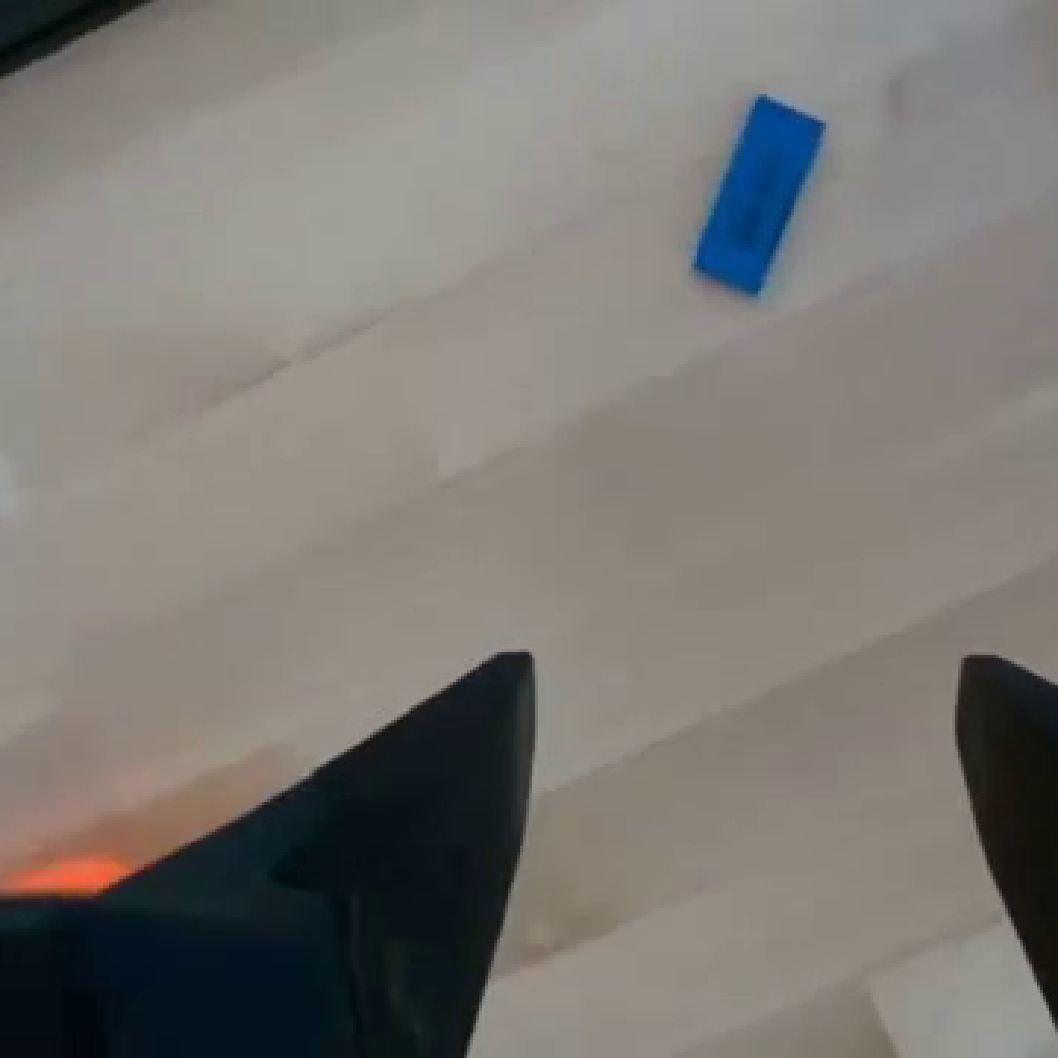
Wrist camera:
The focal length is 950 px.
Input: i need the depth for the small blue block seen at (780,136)
Tell me briefly.
Output: 253 millimeters from the camera.
Input: What's the small blue block seen at (780,136)'s width? Tell me briefly.
Output: Close to 20 millimeters.
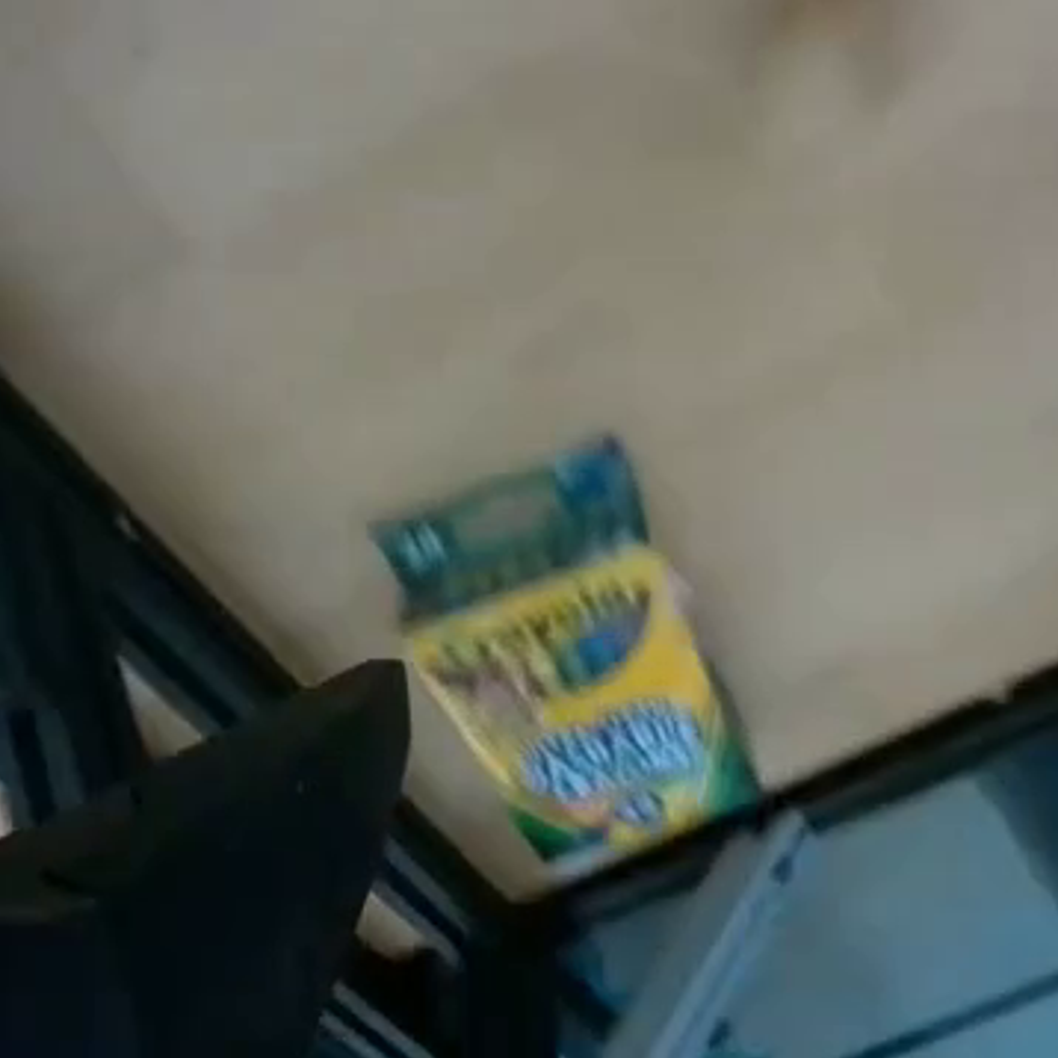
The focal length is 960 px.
Input: i need the depth for the green-yellow crayon box seen at (548,633)
Tell me briefly.
Output: 256 millimeters from the camera.
Input: What's the green-yellow crayon box seen at (548,633)'s width? Tell me briefly.
Output: Close to 72 millimeters.
